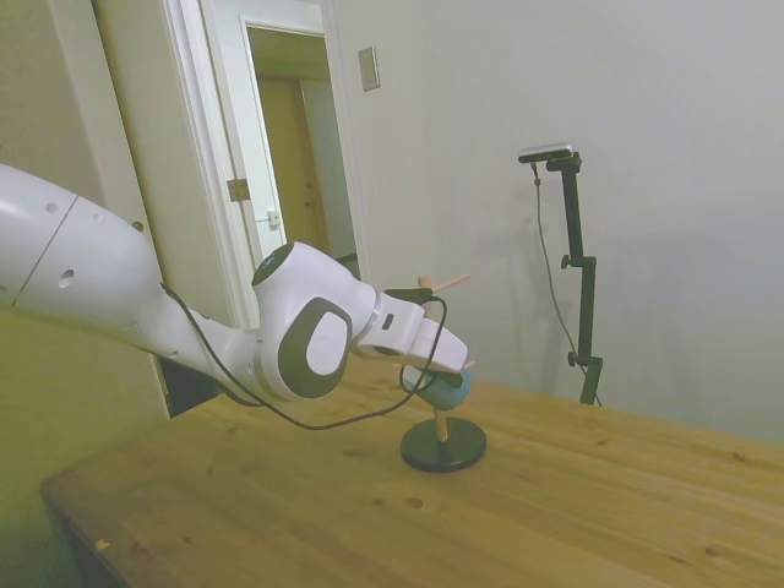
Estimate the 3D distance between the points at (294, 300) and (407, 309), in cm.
13.7
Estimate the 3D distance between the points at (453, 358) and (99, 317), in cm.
37.6
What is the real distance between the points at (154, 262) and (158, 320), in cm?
8.6
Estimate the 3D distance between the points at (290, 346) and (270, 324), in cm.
4.3
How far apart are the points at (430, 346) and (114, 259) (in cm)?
34.1
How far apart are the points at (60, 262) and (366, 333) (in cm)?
32.2
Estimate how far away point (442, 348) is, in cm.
58.1
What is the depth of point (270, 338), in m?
0.517
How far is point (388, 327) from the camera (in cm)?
58.1
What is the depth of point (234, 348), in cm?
58.0
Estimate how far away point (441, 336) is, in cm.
58.3
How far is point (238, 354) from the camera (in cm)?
57.2
